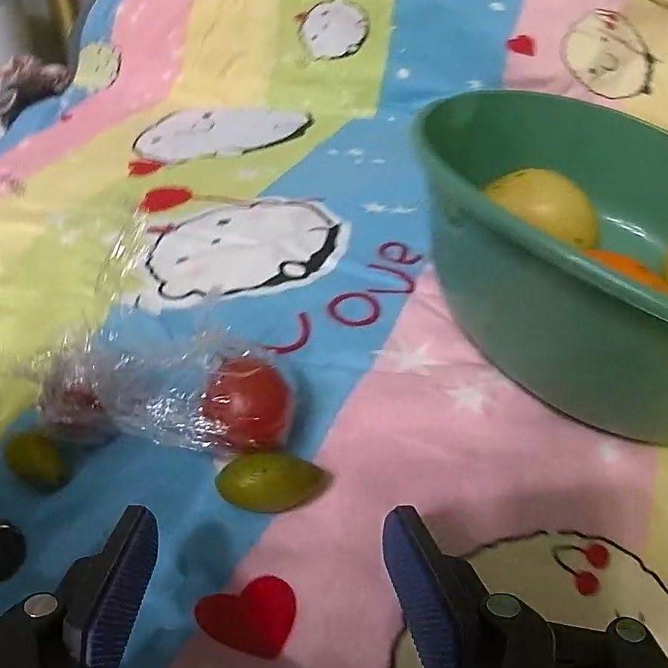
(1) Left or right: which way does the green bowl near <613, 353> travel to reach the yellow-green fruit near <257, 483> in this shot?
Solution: left
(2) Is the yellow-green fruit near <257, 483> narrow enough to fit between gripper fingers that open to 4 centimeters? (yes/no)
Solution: yes
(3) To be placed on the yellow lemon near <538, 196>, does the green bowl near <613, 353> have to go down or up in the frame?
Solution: up
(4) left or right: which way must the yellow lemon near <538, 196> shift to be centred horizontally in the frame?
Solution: left
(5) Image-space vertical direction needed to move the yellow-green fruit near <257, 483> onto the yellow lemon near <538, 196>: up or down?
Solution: up
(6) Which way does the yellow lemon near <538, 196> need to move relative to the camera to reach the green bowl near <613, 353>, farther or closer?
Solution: closer
